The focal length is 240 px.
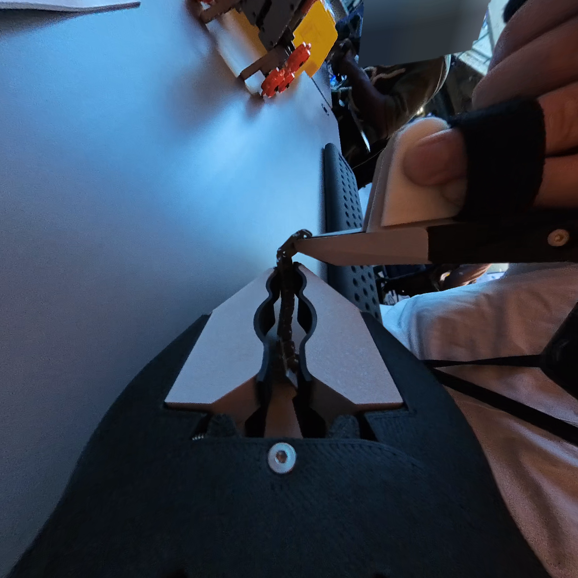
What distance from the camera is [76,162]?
11.7 cm

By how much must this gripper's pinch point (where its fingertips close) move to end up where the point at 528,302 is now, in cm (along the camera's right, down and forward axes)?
(26.3, 2.9, 11.3)

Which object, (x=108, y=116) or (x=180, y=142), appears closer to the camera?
(x=108, y=116)

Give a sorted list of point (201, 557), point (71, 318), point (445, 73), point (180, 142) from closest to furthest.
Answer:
point (201, 557), point (71, 318), point (180, 142), point (445, 73)

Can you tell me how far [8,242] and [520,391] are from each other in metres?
0.386

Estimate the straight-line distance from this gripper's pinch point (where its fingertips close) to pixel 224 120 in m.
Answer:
0.182

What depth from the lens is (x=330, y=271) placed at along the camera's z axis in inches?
11.13

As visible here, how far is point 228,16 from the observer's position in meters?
0.349

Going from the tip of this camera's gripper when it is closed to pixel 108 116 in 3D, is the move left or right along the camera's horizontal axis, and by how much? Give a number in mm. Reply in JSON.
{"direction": "left", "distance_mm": 104}

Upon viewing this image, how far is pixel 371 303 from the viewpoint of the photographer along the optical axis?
0.985ft

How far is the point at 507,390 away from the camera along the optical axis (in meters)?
0.249

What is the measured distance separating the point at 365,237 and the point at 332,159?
38.2 centimetres

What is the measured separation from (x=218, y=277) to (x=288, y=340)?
6.1cm

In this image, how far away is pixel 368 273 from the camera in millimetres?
334

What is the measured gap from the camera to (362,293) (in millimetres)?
289

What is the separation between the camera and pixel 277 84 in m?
0.312

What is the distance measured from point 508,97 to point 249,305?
5.01 inches

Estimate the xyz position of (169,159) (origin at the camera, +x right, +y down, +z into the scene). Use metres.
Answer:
(-0.081, -0.087, 0.163)

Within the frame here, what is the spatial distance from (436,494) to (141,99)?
0.790 ft

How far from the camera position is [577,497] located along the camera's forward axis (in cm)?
20.1

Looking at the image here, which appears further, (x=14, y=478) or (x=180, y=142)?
(x=180, y=142)

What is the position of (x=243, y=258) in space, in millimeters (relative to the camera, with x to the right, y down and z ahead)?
(-35, -23, 185)

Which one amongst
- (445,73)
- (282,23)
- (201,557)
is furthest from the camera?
(445,73)

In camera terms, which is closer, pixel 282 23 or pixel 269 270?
pixel 269 270

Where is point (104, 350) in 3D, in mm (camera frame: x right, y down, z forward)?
(-76, 25, 99)

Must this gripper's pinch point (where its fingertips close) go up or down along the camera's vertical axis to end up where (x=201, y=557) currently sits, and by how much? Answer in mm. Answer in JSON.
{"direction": "down", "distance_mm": 57}

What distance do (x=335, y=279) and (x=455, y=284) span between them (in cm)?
159.2
